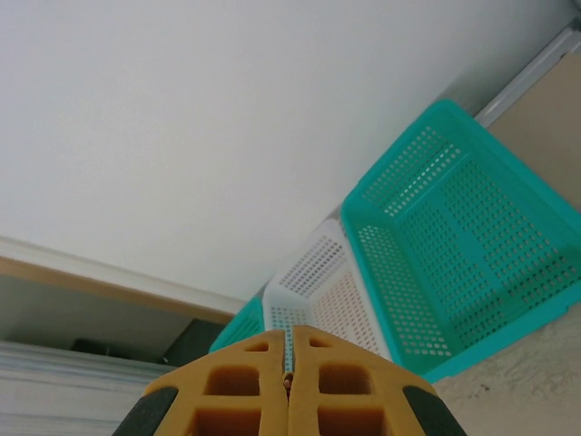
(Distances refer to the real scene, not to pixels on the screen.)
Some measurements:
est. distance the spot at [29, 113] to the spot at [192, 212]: 32.1 cm
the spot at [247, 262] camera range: 88.2 cm
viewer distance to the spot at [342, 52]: 56.6 cm
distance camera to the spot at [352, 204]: 65.5 cm
